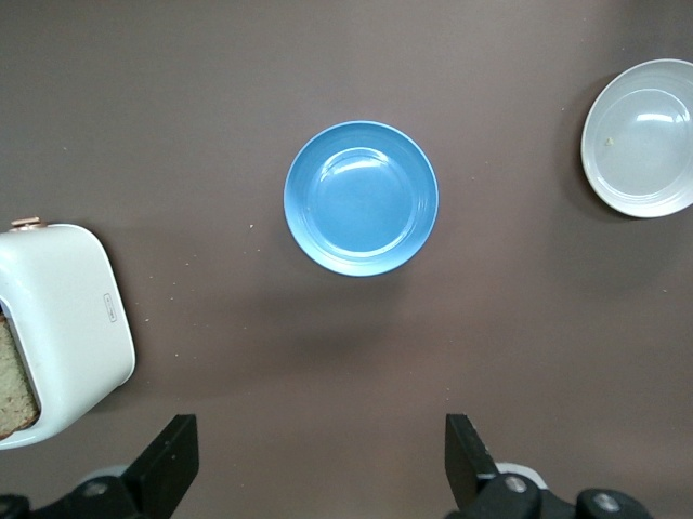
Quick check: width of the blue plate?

Best guess: 20 centimeters.

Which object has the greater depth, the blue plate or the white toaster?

Looks like the blue plate.

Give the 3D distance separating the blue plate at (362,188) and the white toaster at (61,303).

Best guess: 37 centimeters.

